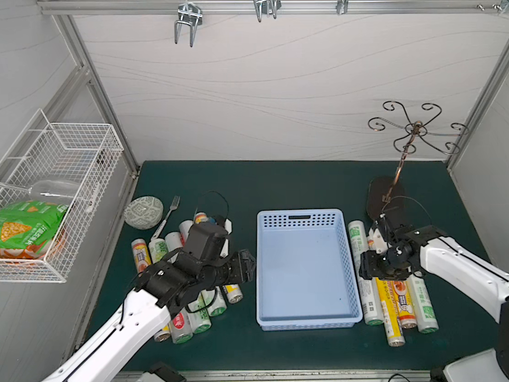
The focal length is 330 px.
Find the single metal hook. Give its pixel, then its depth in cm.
(341, 7), 79.4 cm
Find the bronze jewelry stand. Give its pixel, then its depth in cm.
(386, 193), 109.6 cm
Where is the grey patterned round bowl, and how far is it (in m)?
(141, 213), 1.064 m
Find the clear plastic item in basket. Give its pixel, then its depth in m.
(55, 191), 0.637 m
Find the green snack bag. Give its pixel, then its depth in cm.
(22, 229), 55.0 cm
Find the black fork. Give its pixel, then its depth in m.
(177, 199), 1.114 m
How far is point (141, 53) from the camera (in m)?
0.94
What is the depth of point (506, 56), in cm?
93.9
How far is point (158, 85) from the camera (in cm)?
101.0
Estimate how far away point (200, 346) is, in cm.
82.6
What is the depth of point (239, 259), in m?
0.67
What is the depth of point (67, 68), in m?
0.89
